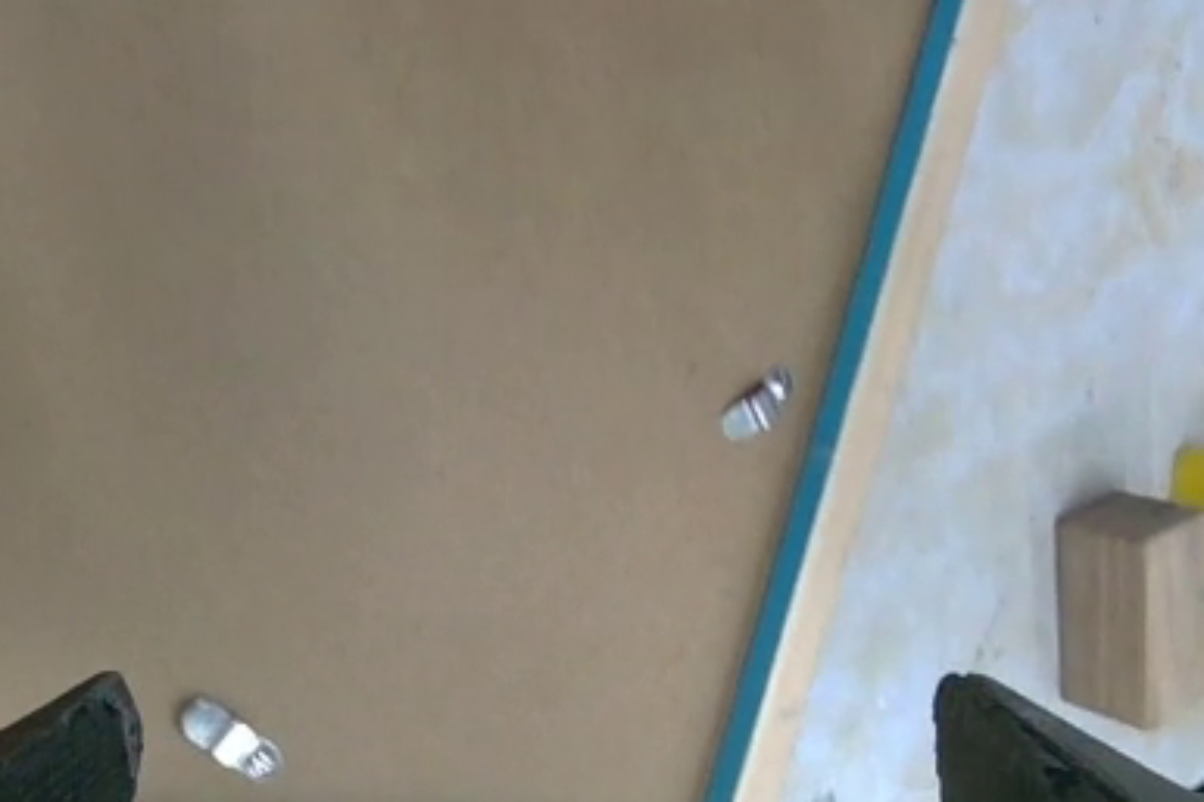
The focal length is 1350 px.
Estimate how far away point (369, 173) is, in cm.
25.1
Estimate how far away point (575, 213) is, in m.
0.28
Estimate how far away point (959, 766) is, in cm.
13.9
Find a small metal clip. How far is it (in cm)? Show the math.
Pixel: (210, 725)
Edge pixels: (183, 708), (276, 770)
Size in the image = √((276 − 183)² + (770 − 708)²) = 112 px
Actual size ≈ 2.3 cm
Depth = focal length × actual size / size in the image = 1350 × 2.3 / 112 = 27.7 cm
